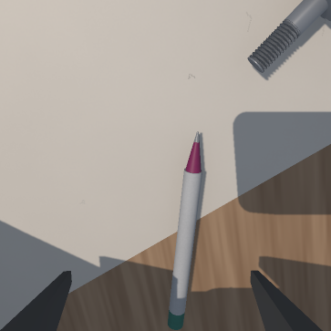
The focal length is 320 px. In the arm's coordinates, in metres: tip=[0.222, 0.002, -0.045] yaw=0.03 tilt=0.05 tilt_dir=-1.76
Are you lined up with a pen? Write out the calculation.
Pen: pixel (185, 236)
Going straight down, the gripper lands at: (161, 247)
Offset right in the image ~ 0.010 m
Offset up in the image ~ 0.011 m
Image right, in the arm's axes = (cos(yaw), sin(yaw)) = (cos(0.03), sin(0.03)) = (1.000, 0.030)
Image up, in the arm's axes = (-sin(yaw), cos(yaw)) = (-0.030, 1.000)
Move = offset right * image right + offset up * image up = 0.010 * (1.000, 0.030) + 0.011 * (-0.030, 1.000) = (0.010, 0.011) m
New position = tip + move = (0.222, 0.002) + (0.010, 0.011) = (0.232, 0.013) m
Length of the move = sqrt(0.010**2 + 0.011**2) = 0.015 m
Lined up (within 0.02 m)? 0.015 < 0.02, so yes
